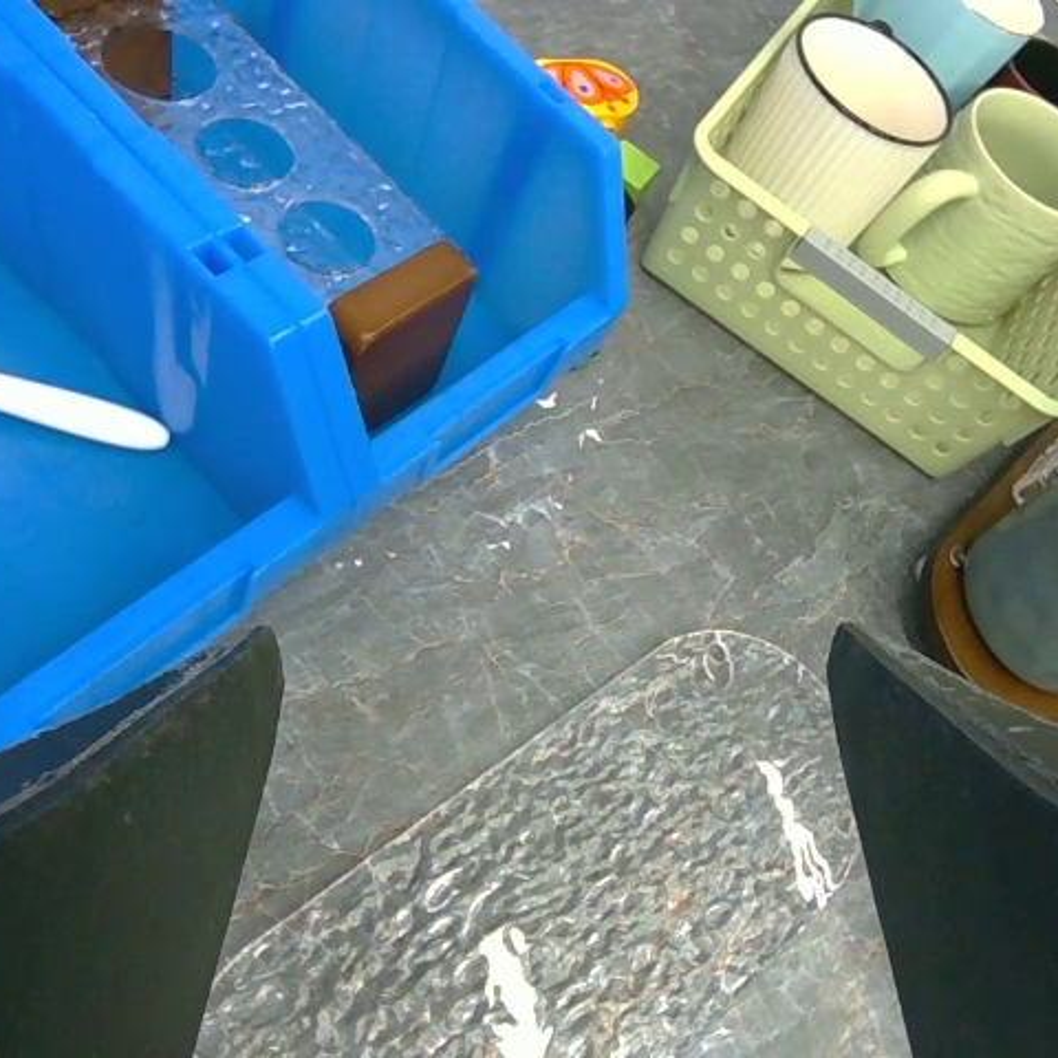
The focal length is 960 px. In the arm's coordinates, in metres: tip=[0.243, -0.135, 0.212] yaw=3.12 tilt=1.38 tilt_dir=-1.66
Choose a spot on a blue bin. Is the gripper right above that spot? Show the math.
Blue bin: at (9, 232)
Where the gripper would land: (361, 858)
Offset right in the image ≈ -0.151 m
Offset up in the image ≈ 0.205 m
Image right, in the arm's axes = (cos(yaw), sin(yaw)) = (cos(3.12), sin(3.12)) = (-1.000, 0.022)
Image up, in the arm's axes = (-sin(yaw), cos(yaw)) = (-0.022, -1.000)
Move = offset right × image right + offset up × image up = -0.151 × (-1.000, 0.022) + 0.205 × (-0.022, -1.000) = (0.146, -0.208) m
Goal = tip + move = (0.243, -0.135) + (0.146, -0.208) = (0.389, -0.343) m
Length of the move = √(0.146² + (-0.208)²) = 0.254 m
Lined up (within 0.02 m)? 0.254 ≥ 0.02, so no
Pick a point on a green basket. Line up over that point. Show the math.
Green basket: at (951, 386)
Where the gripper would land: (361, 858)
Offset right in the image ≈ 0.239 m
Offset up in the image ≈ 0.207 m
Image right, in the arm's axes = (cos(yaw), sin(yaw)) = (cos(3.12), sin(3.12)) = (-1.000, 0.022)
Image up, in the arm's axes = (-sin(yaw), cos(yaw)) = (-0.022, -1.000)
Move = offset right × image right + offset up × image up = 0.239 × (-1.000, 0.022) + 0.207 × (-0.022, -1.000) = (-0.244, -0.202) m
Goal = tip + move = (0.243, -0.135) + (-0.244, -0.202) = (-0.001, -0.337) m
Length of the move = √((-0.244)² + (-0.202)²) = 0.317 m
Lined up before moving (within 0.02 m)? 0.317 ≥ 0.02, so no
